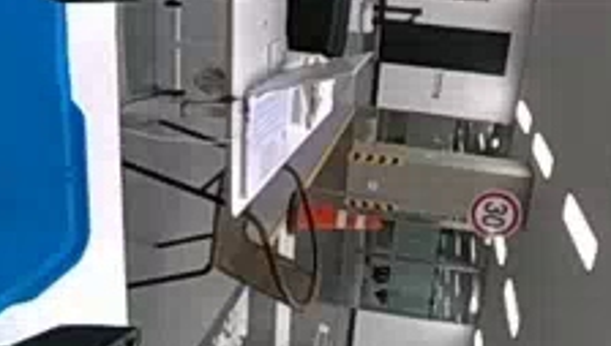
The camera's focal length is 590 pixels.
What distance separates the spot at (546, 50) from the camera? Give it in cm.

Maybe 818.7 cm.

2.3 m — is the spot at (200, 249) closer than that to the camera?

No

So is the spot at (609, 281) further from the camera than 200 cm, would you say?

Yes

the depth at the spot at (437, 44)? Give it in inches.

The camera is 374.0 in from the spot at (437, 44).

